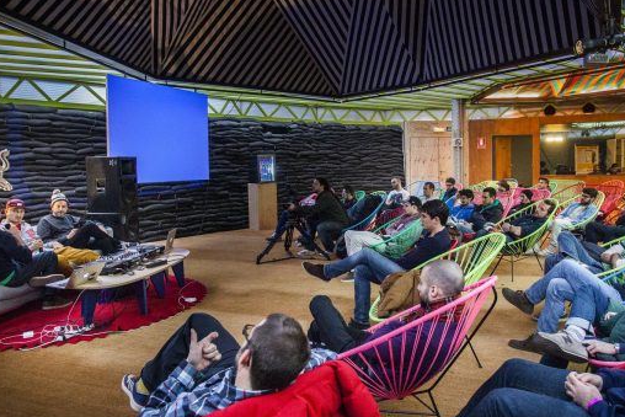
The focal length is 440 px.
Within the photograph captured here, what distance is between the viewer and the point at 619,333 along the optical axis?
89.6 inches

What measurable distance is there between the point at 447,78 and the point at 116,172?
538 cm

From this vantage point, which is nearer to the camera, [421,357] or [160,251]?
[421,357]

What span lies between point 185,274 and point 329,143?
25.6 feet

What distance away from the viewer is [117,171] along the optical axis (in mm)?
6132

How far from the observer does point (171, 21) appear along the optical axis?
5987 mm

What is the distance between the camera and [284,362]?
1432mm

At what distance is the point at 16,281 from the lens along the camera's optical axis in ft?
15.3

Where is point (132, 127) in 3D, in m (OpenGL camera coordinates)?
(-2.79, 1.27, -6.94)

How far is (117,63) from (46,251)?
2.71 metres

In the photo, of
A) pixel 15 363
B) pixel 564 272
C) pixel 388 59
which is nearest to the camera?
pixel 564 272

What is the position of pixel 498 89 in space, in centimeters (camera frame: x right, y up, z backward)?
(506, 324, -1160)

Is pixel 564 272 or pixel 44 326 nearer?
pixel 564 272

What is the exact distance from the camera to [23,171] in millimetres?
7795

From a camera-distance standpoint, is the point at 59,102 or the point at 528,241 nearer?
the point at 528,241

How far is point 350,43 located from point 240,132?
4.47m

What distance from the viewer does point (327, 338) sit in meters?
2.50

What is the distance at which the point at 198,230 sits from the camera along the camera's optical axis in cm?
1036

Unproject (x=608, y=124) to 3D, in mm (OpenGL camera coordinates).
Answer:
(8494, 2404, -12187)

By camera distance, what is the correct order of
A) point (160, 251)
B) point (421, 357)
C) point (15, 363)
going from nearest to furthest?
point (421, 357), point (15, 363), point (160, 251)

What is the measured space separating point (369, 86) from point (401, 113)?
6595 mm

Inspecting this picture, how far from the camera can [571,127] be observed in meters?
12.9

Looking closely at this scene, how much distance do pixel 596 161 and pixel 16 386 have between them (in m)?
14.4
